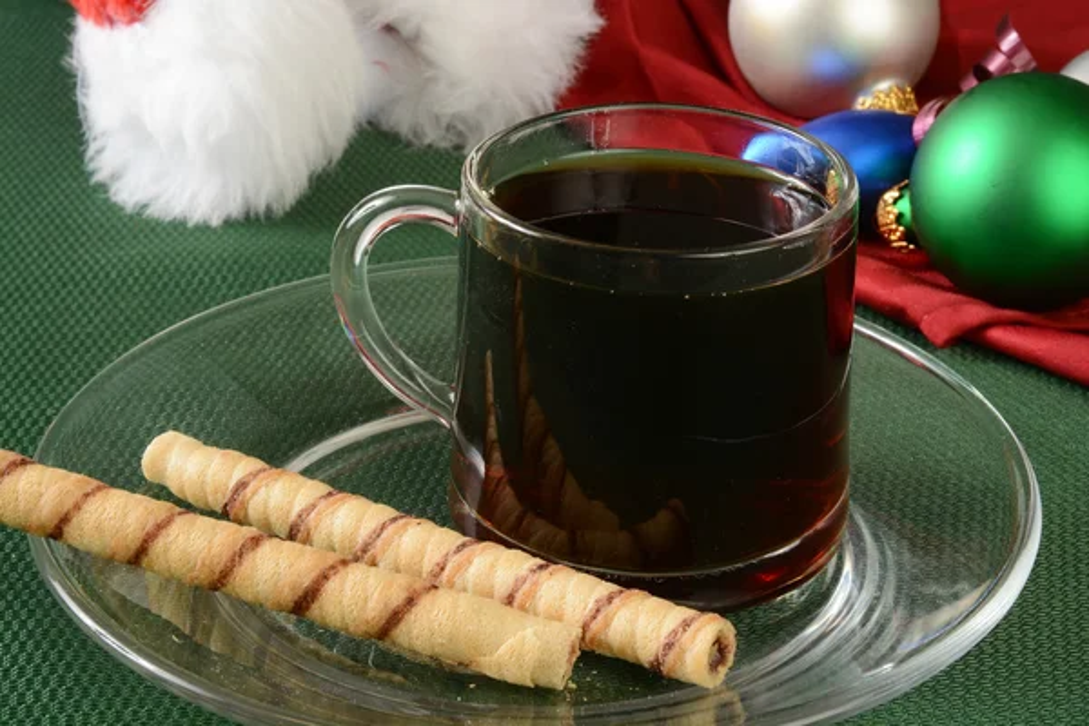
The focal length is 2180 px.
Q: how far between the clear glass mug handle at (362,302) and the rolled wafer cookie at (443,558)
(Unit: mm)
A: around 63 millimeters
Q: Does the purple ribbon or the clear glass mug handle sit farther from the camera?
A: the purple ribbon
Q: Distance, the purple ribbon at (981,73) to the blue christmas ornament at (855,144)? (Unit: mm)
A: around 82 millimeters
